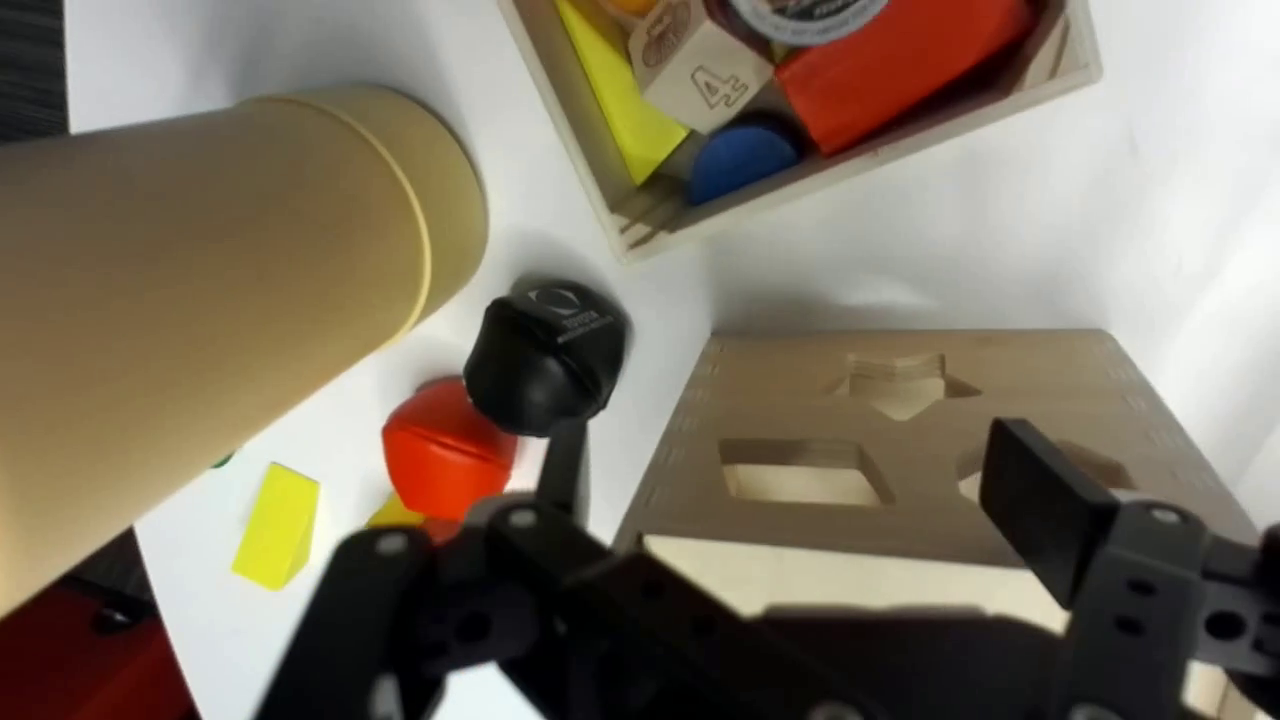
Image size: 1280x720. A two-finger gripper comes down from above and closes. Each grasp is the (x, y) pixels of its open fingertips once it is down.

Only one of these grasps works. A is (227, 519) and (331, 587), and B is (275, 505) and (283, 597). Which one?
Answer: A

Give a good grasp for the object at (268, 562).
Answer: [[243, 506], [326, 542]]

